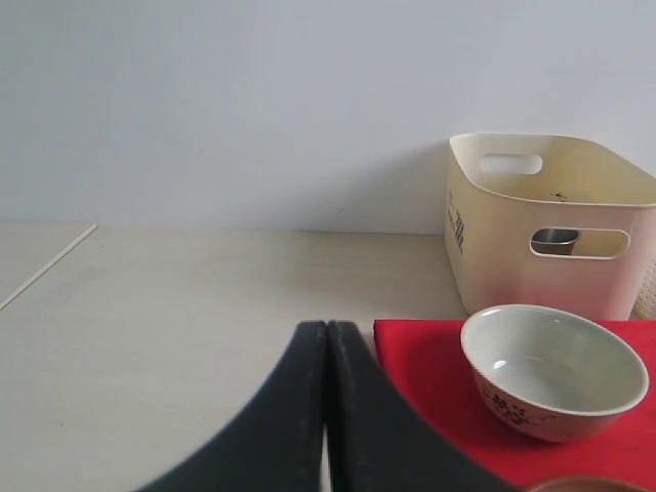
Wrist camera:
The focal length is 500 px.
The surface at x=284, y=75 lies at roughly 62.8 cm from the camera.
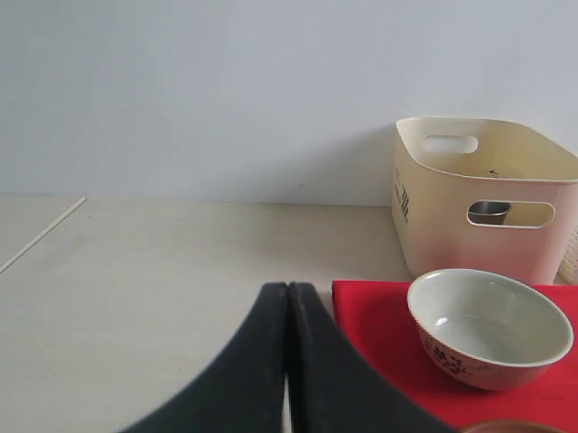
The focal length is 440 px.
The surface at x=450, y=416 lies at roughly 33.6 cm from the camera.
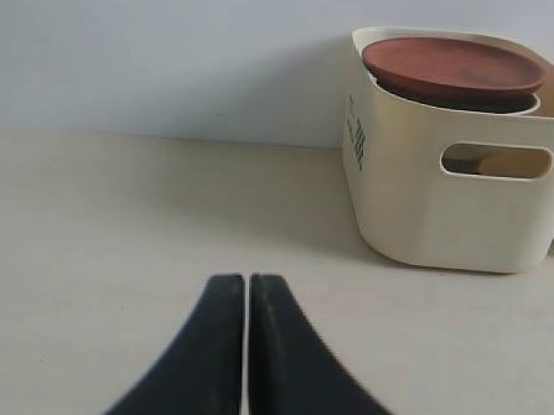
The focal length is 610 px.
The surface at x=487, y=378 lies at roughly 40.9 cm from the camera.
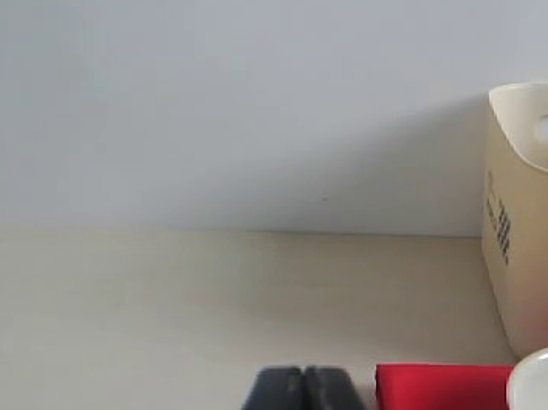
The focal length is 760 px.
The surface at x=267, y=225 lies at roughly 70.8 cm from the camera.
